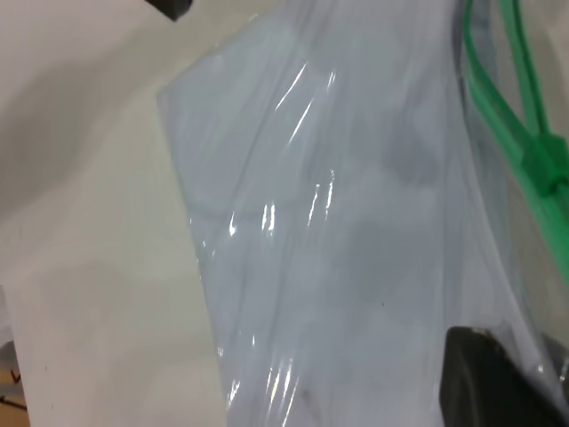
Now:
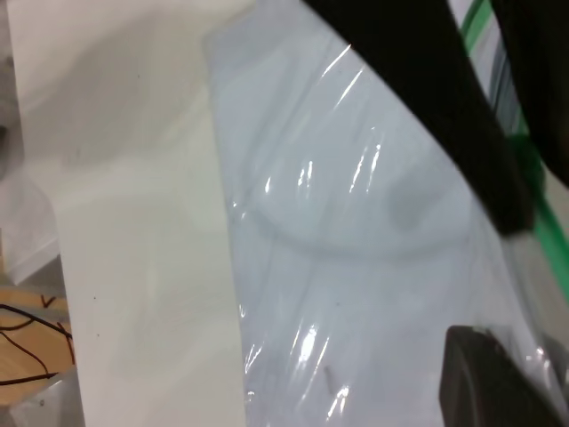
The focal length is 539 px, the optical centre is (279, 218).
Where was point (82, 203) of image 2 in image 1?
[30, 275]
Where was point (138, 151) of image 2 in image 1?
[80, 219]
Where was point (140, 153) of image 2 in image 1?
[83, 220]
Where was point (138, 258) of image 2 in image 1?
[87, 324]
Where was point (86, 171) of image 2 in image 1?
[32, 243]
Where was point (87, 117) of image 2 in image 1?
[30, 191]
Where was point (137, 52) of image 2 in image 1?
[74, 124]
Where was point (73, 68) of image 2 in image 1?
[15, 145]
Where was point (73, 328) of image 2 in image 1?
[28, 403]
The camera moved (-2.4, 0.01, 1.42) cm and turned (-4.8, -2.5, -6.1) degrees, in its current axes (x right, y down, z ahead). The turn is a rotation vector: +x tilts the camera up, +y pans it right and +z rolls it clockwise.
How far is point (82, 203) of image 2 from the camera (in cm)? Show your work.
In image 1: (30, 275)
Lens distortion: small
Without the rotation = (30, 275) rotated by (4.8, 2.5, 6.1) degrees = (57, 204)
Shift in x = 57 - 82 = -25 px
Pixels from centre = 57 - 279 = -222 px
Depth = (focal length × move right - pixels from centre × move ahead) / shift = (539 × (-2.4) - (-222) × 1.42) / (-25) = (-1293.6 - (-315.24)) / (-25) = -978.36 / (-25) = 39.1 cm
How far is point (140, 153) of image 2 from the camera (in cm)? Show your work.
In image 1: (83, 220)
Lens distortion: small
Without the rotation = (83, 220) rotated by (4.8, 2.5, 6.1) degrees = (112, 156)
Shift in x = 112 - 140 = -28 px
Pixels from centre = 112 - 279 = -167 px
Depth = (focal length × move right - pixels from centre × move ahead) / shift = (539 × (-2.4) - (-167) × 1.42) / (-28) = (-1293.6 - (-237.14)) / (-28) = -1056.46 / (-28) = 37.7 cm
